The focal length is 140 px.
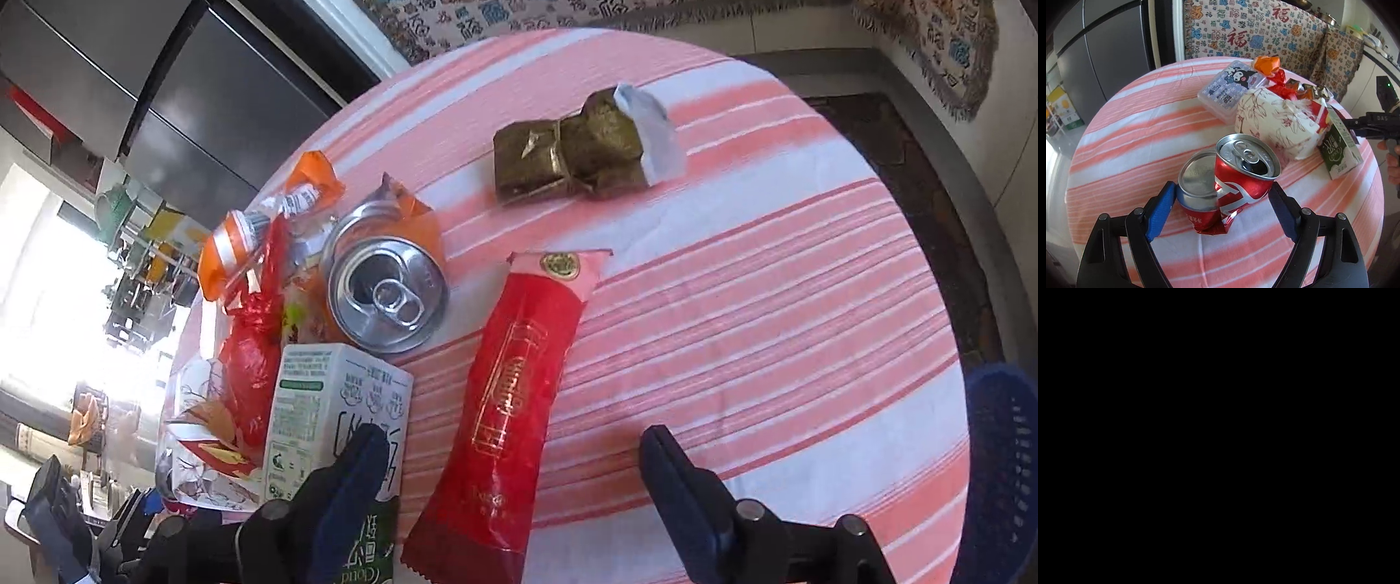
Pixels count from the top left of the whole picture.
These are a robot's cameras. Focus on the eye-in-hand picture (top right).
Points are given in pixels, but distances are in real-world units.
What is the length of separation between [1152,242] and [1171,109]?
0.586ft

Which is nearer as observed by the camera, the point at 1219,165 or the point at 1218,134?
the point at 1219,165

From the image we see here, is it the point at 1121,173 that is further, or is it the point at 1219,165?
the point at 1121,173

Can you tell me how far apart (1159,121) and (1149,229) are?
153mm

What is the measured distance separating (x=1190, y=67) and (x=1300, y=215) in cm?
35.0

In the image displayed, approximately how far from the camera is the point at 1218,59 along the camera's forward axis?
0.337 metres

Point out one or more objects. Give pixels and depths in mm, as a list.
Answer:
- crushed red cans [1230,179]: 87 mm

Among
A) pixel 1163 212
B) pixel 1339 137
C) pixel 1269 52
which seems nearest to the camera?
pixel 1163 212

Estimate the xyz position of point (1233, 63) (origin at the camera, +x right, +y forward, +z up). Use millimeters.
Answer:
(16, 175, 120)

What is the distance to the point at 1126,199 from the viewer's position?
0.110 m

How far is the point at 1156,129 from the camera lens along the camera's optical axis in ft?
0.553

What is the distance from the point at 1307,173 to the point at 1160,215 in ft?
0.533

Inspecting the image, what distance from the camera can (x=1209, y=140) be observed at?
0.537 ft

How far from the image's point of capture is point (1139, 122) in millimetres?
176

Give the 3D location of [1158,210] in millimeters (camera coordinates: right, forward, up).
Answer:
(-42, 77, -43)

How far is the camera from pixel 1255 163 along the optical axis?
9.3 centimetres

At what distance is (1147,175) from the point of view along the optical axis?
13.0 centimetres

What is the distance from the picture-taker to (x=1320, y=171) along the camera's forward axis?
146mm
